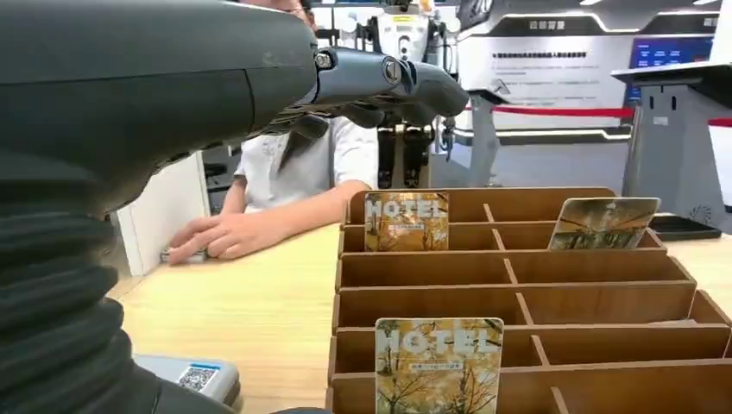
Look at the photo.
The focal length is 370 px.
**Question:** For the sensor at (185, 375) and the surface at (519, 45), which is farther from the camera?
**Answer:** the surface at (519, 45)

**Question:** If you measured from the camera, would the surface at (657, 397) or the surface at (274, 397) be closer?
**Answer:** the surface at (657, 397)

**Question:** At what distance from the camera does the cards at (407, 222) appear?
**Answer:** 23.9 cm

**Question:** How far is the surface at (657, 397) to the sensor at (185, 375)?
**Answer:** 26.6 cm

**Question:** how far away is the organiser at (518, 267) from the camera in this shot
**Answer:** 22.5 cm

